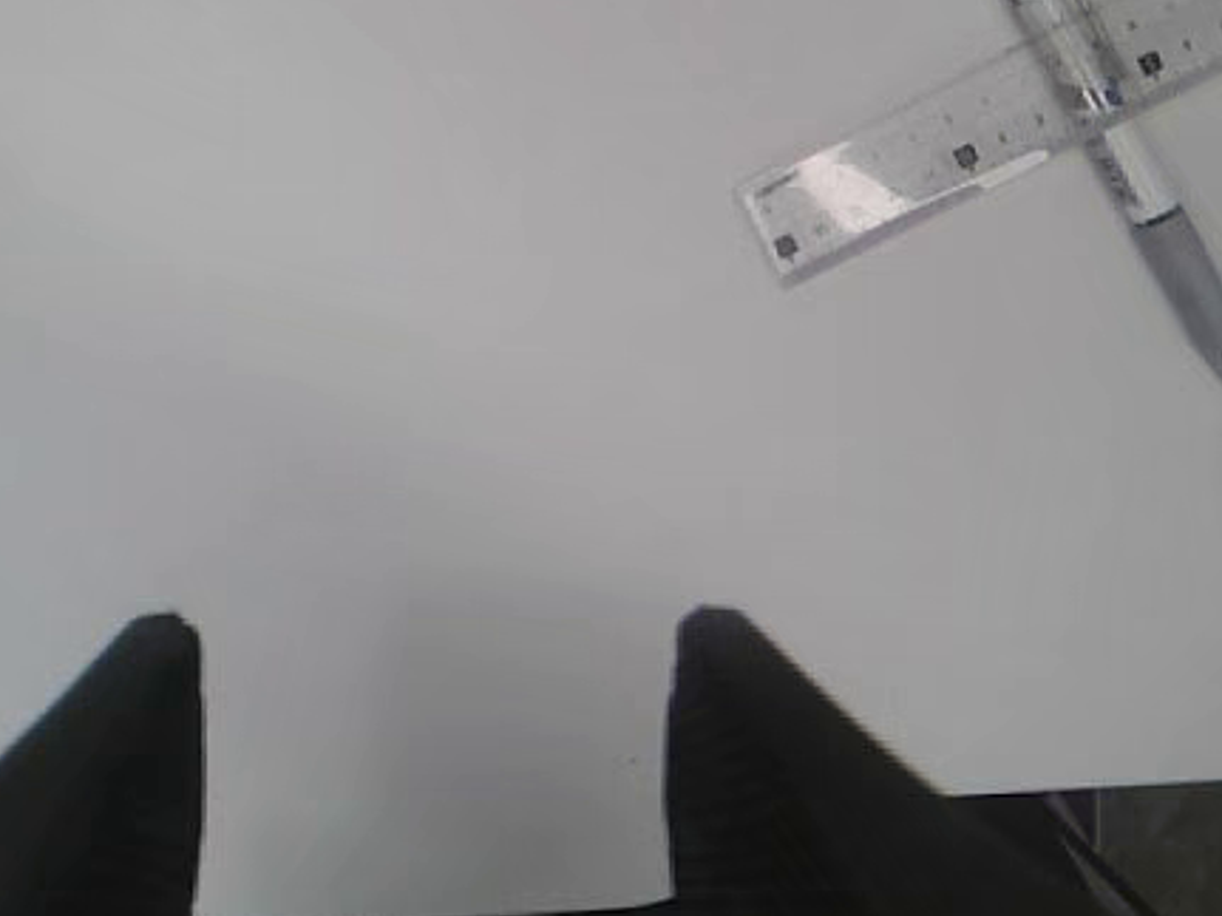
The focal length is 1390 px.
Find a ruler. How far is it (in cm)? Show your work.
Pixel: (1206, 15)
Endpoints: (1025, 47), (1073, 143)
Span in the image = √((1073 - 1025)² + (143 - 47)²) = 107 px
Actual span ≈ 2.7 cm
Distance from the camera = focal length · actual span / span in the image = 1390 · 2.7 / 107 = 35.1 cm
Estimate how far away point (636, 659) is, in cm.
36.3
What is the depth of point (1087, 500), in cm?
36.9
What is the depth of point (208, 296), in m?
0.349
